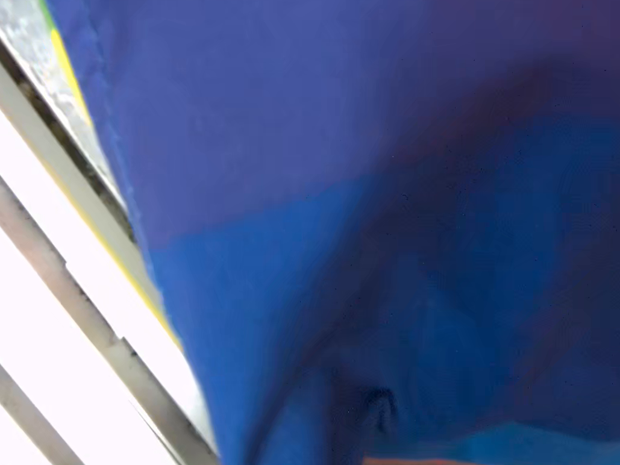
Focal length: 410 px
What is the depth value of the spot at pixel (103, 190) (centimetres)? I'd say 9.4 cm.
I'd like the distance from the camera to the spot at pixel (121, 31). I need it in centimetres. About 8.4 cm from the camera.
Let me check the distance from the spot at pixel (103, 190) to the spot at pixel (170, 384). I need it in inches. It comes to 1.8 in.
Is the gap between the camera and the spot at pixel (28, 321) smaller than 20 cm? Yes
